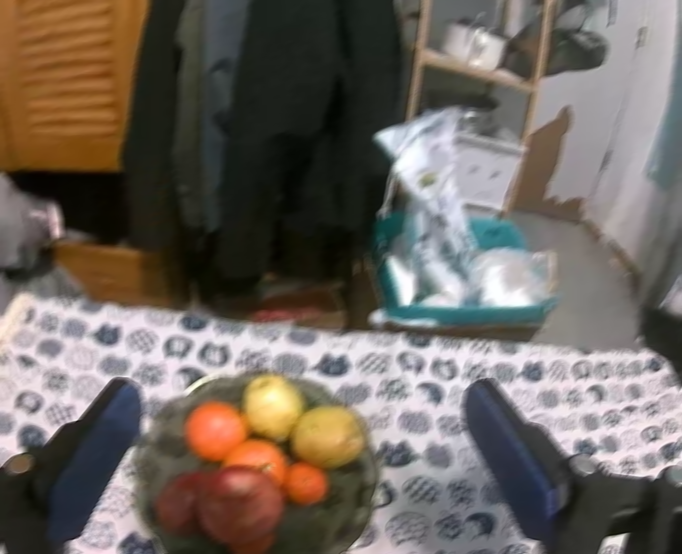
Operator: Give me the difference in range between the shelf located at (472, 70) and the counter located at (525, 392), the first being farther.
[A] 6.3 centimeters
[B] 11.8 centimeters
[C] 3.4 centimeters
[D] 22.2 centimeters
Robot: [D] 22.2 centimeters
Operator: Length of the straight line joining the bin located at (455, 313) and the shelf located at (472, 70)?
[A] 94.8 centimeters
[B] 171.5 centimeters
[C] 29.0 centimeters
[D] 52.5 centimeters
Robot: [D] 52.5 centimeters
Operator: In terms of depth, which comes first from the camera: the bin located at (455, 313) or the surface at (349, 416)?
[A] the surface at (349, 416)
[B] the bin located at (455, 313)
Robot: [A] the surface at (349, 416)
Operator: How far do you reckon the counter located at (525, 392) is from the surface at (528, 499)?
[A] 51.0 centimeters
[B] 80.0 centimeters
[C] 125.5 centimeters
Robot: [A] 51.0 centimeters
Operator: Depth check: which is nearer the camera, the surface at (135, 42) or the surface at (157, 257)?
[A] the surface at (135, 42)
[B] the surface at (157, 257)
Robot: [A] the surface at (135, 42)
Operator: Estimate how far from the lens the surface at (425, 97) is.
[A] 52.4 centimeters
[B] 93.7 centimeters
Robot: [B] 93.7 centimeters
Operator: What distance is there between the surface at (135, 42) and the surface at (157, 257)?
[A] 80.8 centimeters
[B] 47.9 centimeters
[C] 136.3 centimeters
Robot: [B] 47.9 centimeters
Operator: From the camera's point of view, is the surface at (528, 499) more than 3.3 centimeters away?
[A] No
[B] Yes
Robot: [B] Yes
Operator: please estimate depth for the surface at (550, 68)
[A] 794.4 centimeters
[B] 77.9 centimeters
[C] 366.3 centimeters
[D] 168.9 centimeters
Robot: [B] 77.9 centimeters
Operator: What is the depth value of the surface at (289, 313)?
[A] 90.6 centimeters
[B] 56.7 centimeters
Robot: [A] 90.6 centimeters
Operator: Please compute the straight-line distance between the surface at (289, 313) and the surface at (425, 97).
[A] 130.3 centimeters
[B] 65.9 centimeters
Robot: [B] 65.9 centimeters
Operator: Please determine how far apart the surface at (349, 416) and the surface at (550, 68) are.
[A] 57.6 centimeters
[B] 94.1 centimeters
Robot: [B] 94.1 centimeters
